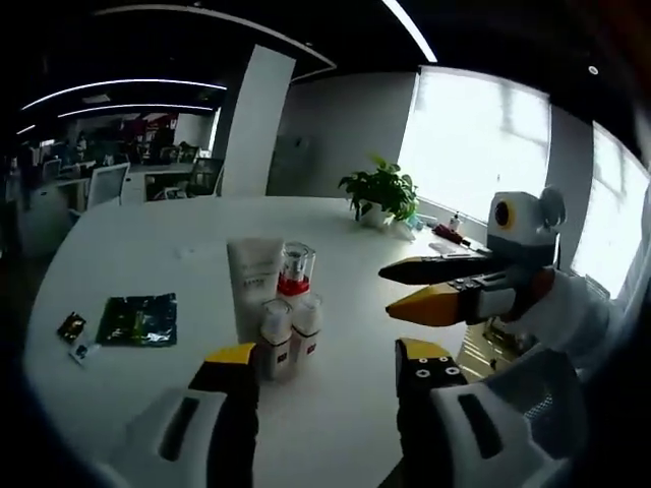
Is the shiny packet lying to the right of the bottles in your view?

No, the shiny packet is to the left of the bottles.

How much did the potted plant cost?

I can't tell from the photo.

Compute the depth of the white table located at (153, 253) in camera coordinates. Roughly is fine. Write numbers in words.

Forty-one centimetres.

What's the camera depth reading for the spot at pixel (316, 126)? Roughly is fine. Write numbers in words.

Three hundred four centimetres.

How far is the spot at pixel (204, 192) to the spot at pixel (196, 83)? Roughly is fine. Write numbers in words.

Three hundred seventy-five centimetres.

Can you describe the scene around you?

I'm in a dim office, over a large white table that holds a small group of white tubes and bottles and a dark, shiny packet. Another robot gripper with black and yellow fingers is reaching in from the right. Bright windows are on the right, and desks and chairs are in the background on the left.

